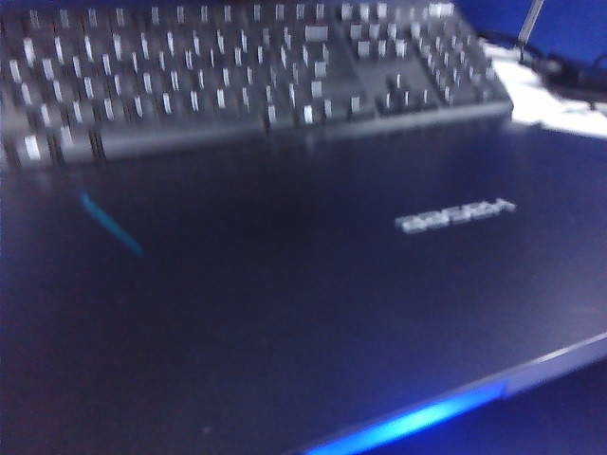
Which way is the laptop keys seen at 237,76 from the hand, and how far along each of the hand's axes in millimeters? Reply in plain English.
About 51 millimetres to the left, 21 millimetres up and 283 millimetres forward.

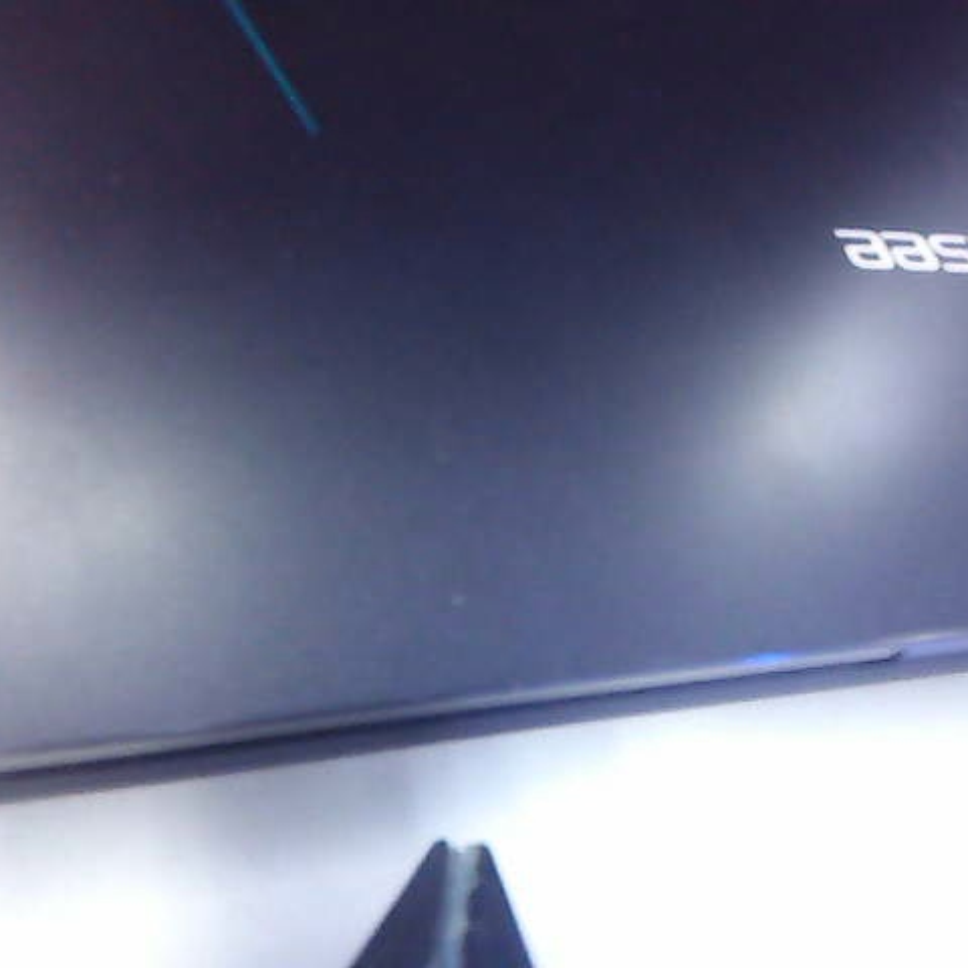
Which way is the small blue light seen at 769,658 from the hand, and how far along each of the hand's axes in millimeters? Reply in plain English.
About 35 millimetres to the right, 9 millimetres up and 21 millimetres forward.

